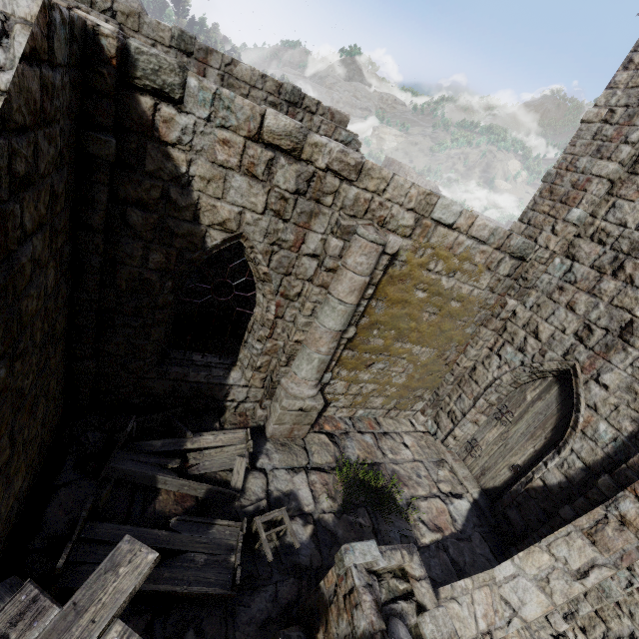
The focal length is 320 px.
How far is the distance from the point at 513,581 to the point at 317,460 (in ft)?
13.3

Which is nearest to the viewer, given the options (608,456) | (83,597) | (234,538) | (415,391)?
(83,597)

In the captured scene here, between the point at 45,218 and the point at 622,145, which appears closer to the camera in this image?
the point at 45,218

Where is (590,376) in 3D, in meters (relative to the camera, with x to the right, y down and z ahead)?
(5.63, 1.19, 6.63)

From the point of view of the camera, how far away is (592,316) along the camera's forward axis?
6.79m

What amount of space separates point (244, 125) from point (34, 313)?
3475 mm

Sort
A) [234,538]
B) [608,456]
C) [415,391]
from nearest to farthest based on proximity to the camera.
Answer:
1. [234,538]
2. [608,456]
3. [415,391]

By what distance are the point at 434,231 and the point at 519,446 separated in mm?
5741

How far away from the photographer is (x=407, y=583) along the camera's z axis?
4129 mm

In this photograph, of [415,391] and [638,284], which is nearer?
[638,284]

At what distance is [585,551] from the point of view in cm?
530

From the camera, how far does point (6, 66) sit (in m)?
2.26

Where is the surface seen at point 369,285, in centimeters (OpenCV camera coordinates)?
(101, -69, 638)

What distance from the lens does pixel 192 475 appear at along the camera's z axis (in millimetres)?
5922

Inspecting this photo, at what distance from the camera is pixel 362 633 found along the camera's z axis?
10.9 ft

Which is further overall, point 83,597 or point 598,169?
point 598,169

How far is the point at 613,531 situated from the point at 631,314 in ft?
12.9

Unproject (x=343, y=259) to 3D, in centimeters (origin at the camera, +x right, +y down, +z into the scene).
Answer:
(45, -110, 582)

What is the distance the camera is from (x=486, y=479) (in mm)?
8461

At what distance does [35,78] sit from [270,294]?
13.3 feet

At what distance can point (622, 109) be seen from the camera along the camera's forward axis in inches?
260

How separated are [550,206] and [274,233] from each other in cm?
674

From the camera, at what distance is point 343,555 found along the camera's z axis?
375 cm
